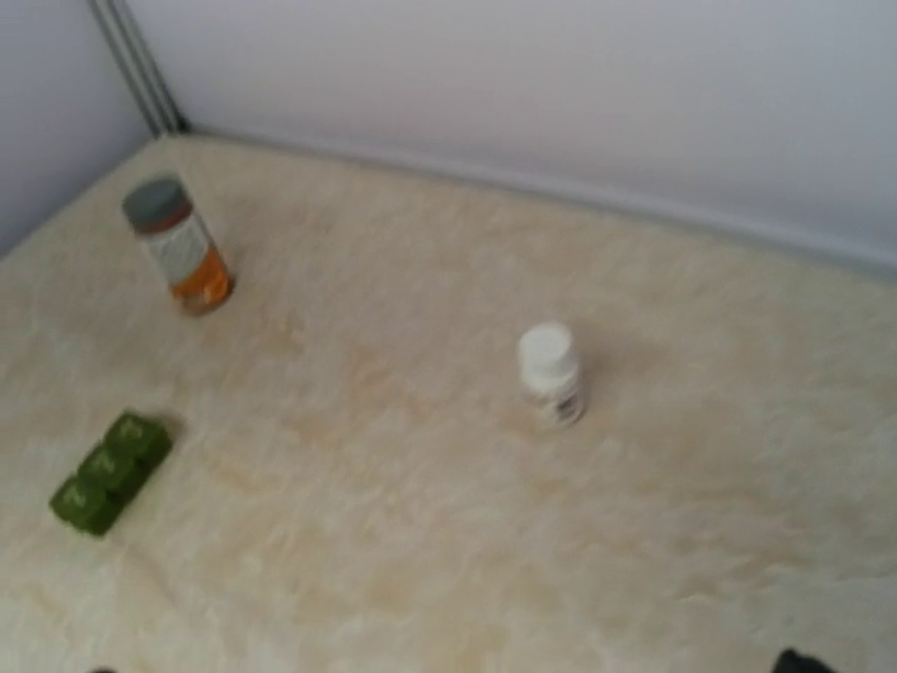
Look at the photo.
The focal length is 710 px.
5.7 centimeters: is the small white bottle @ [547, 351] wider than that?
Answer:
no
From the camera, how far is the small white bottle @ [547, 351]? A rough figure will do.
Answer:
Depth: 15 inches.
